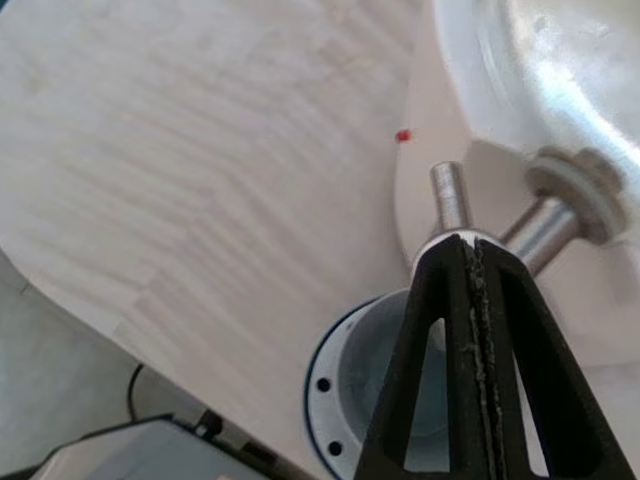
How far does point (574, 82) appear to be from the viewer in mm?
201

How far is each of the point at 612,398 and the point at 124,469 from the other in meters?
0.701

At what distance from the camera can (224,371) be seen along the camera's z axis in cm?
42.9

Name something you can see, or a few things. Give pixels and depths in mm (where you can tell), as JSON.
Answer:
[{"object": "cup", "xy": [368, 378]}, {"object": "tap", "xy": [450, 194], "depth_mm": 167}]

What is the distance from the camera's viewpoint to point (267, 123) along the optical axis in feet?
1.535

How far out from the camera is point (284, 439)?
0.416m

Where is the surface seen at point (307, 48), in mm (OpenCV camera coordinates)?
(-7, -127, 480)

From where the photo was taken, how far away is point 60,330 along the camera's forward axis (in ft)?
4.042

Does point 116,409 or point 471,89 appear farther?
point 116,409

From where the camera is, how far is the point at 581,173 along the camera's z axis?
184 millimetres

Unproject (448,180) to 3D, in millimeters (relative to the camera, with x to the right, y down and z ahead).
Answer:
(31, -14, 170)

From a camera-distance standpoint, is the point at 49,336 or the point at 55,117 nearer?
the point at 55,117

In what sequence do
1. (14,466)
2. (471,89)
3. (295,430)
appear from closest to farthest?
(471,89) < (295,430) < (14,466)

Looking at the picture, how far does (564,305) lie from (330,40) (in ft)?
0.994

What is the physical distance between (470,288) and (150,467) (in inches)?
35.19

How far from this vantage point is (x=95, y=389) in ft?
3.939

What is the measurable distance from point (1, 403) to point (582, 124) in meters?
1.220

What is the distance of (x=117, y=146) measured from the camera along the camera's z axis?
18.44 inches
